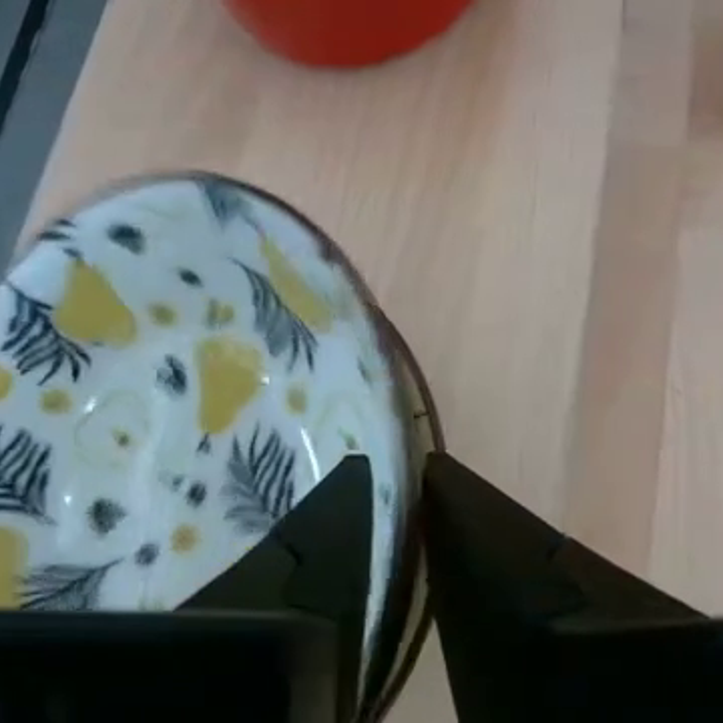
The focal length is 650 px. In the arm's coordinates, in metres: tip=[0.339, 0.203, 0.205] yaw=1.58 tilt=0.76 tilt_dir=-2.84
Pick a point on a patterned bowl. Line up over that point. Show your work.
Patterned bowl: at (179, 364)
Going straight down, the gripper lands at: (487, 569)
Error right in the picture ≈ -0.056 m
Error up in the picture ≈ 0.037 m
Picture right, in the arm's axes = (cos(yaw), sin(yaw)) = (cos(1.58), sin(1.58)) = (-0.009, 1.000)
Picture up, in the arm's axes = (-sin(yaw), cos(yaw)) = (-1.000, -0.009)
Move = error right × picture right + error up × picture up = -0.056 × (-0.009, 1.000) + 0.037 × (-1.000, -0.009) = (-0.036, -0.056) m
Target = tip + move = (0.339, 0.203) + (-0.036, -0.056) = (0.303, 0.147) m
Distance to move = √((-0.036)² + (-0.056)²) = 0.067 m
Lined up before the move (within 0.02 m)? 0.067 ≥ 0.02, so no
